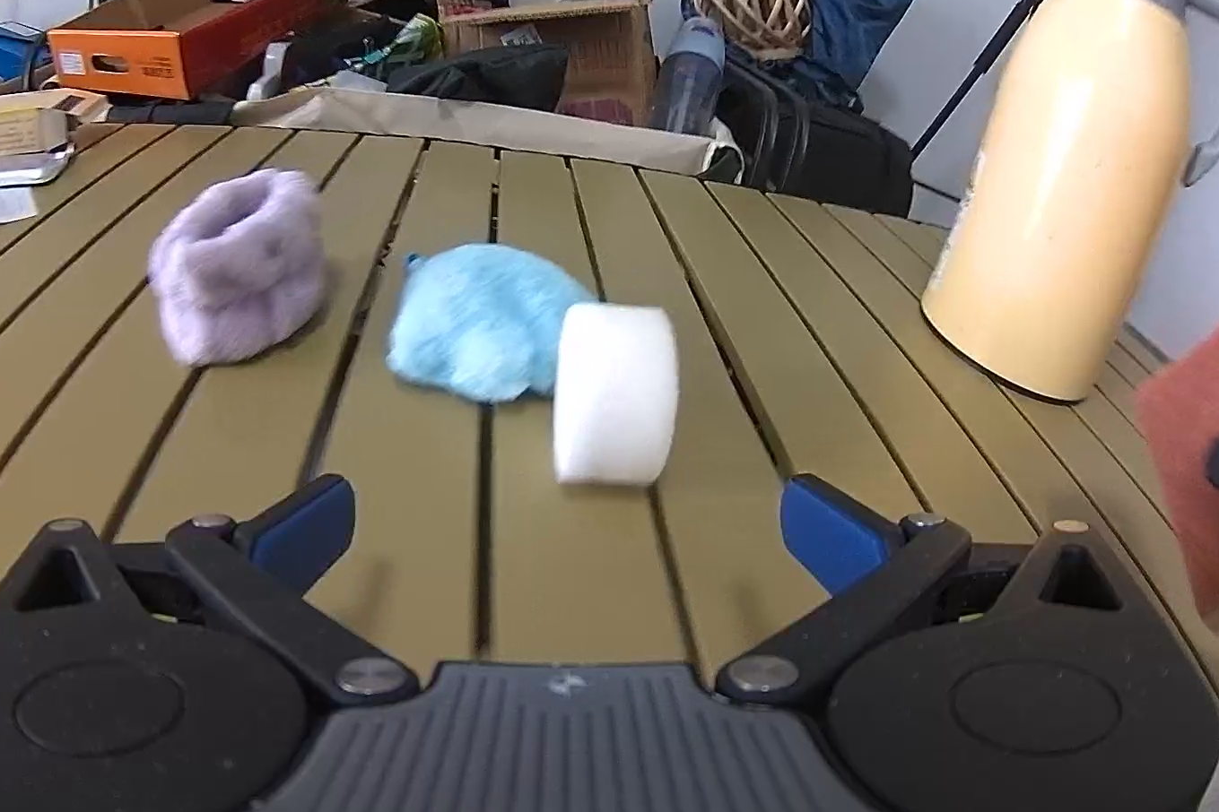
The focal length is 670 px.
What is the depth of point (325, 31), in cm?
65.0
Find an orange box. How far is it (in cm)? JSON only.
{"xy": [189, 36], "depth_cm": 52.4}
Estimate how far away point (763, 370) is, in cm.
32.0
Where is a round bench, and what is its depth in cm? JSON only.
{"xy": [82, 399], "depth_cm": 21.4}
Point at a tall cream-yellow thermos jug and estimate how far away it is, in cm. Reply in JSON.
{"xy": [1086, 157], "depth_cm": 28.3}
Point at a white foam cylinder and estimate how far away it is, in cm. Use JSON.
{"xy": [617, 408], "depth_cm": 20.5}
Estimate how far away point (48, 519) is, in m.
0.16
